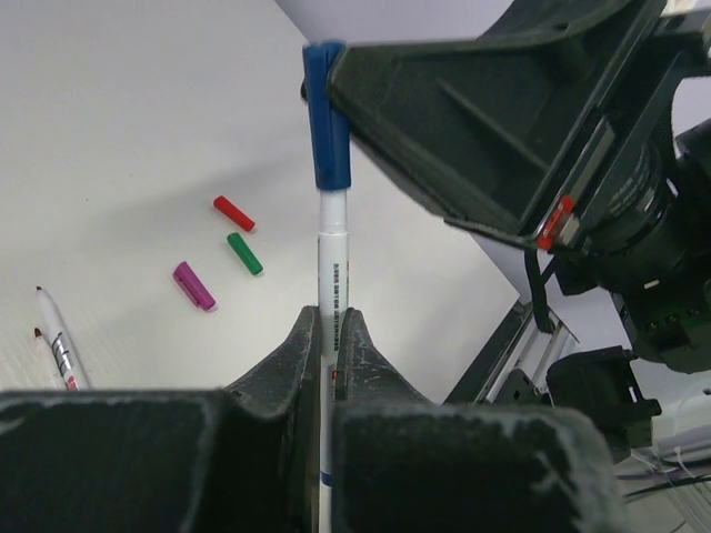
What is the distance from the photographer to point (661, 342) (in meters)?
0.235

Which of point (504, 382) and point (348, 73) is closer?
point (348, 73)

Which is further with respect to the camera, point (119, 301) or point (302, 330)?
point (119, 301)

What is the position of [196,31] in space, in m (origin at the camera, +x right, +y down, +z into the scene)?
(-0.199, -0.299, 0.542)

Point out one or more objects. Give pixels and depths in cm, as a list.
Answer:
- white pen (333,272): 13.3 cm
- red cap (233,213): 40.3 cm
- loose pen (58,348): 26.1 cm

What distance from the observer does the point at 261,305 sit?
1.225 feet

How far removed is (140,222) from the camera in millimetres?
349

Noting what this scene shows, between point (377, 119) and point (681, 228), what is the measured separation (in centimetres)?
17.2

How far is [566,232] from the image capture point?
0.479 feet

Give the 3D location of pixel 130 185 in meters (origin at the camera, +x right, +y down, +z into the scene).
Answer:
(-0.188, -0.070, 0.362)

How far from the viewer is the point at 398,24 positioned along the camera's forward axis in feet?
2.168

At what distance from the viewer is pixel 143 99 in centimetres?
42.6

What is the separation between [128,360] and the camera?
28.7 centimetres

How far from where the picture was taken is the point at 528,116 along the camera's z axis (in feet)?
0.482

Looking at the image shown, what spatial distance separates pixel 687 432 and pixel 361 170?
0.439 metres

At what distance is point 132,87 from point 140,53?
6.1 cm

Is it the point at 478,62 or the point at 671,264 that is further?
the point at 671,264

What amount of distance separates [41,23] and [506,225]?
48.0cm
